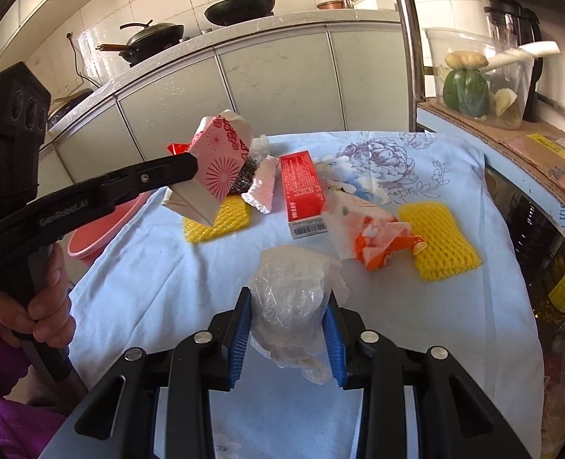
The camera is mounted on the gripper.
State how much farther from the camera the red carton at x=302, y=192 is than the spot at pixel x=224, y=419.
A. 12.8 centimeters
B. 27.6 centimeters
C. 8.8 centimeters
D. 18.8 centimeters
A
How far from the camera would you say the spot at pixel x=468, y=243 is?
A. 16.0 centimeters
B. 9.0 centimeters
A
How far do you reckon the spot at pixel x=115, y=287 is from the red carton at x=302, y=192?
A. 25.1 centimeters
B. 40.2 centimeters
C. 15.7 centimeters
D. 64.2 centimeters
A
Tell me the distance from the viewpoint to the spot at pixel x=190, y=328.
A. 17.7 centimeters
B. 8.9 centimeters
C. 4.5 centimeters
A
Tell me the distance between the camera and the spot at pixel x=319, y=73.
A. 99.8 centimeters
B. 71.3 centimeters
B
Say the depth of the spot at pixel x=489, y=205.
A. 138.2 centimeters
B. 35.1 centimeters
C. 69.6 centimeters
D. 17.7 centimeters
D
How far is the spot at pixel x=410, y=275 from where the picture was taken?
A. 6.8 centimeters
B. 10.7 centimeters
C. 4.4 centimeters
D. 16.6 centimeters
D
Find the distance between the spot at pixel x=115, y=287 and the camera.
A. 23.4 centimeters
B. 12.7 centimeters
A
